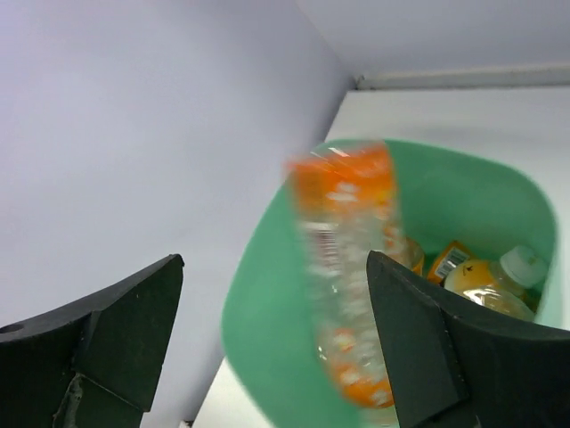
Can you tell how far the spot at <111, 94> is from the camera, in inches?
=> roughly 17.4 inches
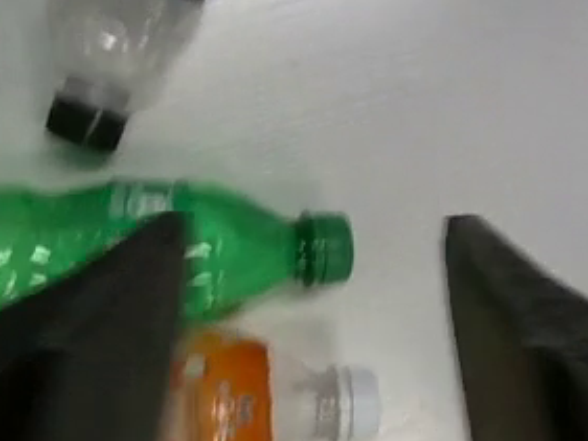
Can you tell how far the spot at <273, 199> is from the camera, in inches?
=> roughly 14.2 inches
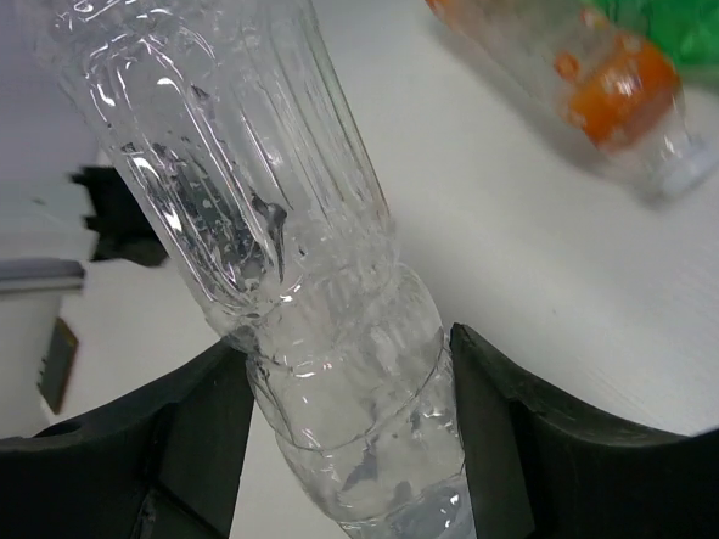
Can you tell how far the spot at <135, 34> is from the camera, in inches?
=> roughly 4.3 inches
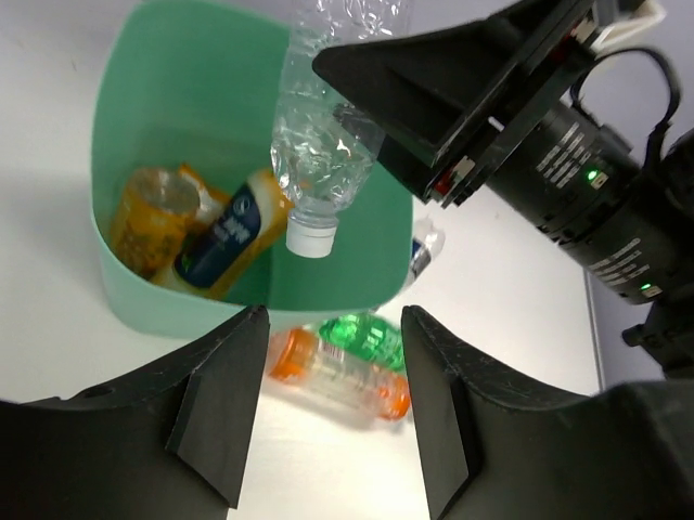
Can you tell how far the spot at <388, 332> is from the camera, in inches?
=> roughly 20.4 inches
